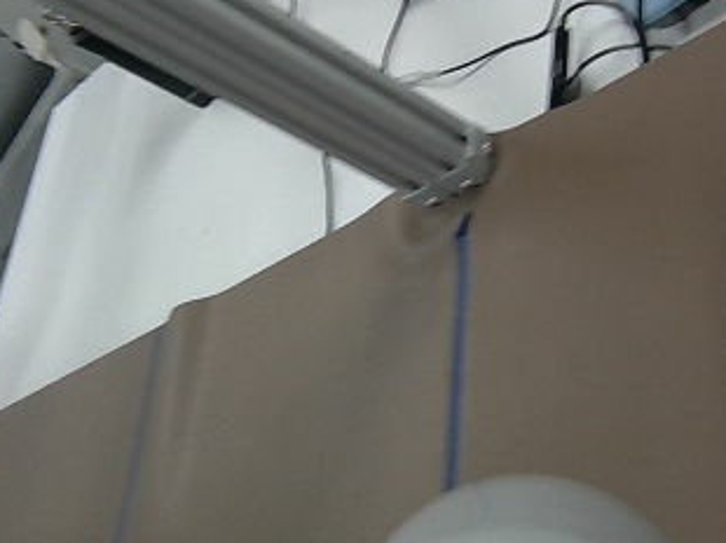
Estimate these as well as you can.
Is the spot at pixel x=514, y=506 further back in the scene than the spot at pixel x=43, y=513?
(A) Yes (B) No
(B) No

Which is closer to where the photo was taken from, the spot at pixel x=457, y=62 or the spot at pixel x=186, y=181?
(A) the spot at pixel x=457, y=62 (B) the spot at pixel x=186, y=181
(A) the spot at pixel x=457, y=62

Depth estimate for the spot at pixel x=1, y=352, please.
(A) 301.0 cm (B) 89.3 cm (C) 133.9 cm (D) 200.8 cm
(C) 133.9 cm

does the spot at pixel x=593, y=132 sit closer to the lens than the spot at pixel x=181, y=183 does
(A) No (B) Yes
(B) Yes

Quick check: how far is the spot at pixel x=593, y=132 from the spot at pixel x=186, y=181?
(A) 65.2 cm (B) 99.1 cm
(A) 65.2 cm

